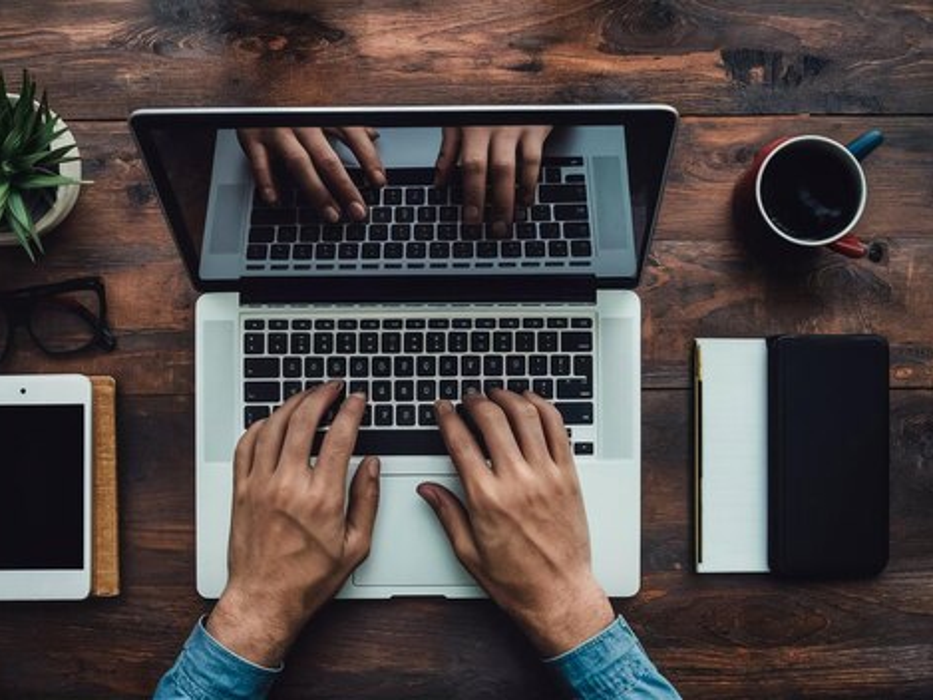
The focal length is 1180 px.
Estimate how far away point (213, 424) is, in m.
0.912
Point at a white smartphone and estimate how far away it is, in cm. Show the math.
Position in the image: (34, 488)
Endpoints: (34, 599), (36, 374)
Size in the image = sqrt((36 - 34)^2 + (599 - 374)^2) = 225 px
True size ≈ 17.4 cm
Distance = focal length * true size / size in the image = 1180 * 17.4 / 225 = 91.3 cm
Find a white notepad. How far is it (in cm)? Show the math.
Position in the image: (731, 456)
Endpoints: (731, 339), (733, 571)
Size in the image = sqrt((733 - 731)^2 + (571 - 339)^2) = 232 px
True size ≈ 18.2 cm
Distance = focal length * true size / size in the image = 1180 * 18.2 / 232 = 92.6 cm
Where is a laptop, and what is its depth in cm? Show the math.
Position in the image: (416, 309)
Endpoints: (186, 269), (639, 349)
Size in the image = sqrt((639 - 186)^2 + (349 - 269)^2) = 460 px
True size ≈ 35.2 cm
Distance = focal length * true size / size in the image = 1180 * 35.2 / 460 = 90.3 cm
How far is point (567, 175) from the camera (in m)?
0.863
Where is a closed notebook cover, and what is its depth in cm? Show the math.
Position in the image: (828, 456)
Endpoints: (828, 337), (828, 577)
Size in the image = 577 - 337 = 240 px
True size ≈ 18.5 cm
Distance = focal length * true size / size in the image = 1180 * 18.5 / 240 = 91.0 cm
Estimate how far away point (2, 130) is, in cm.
84.8
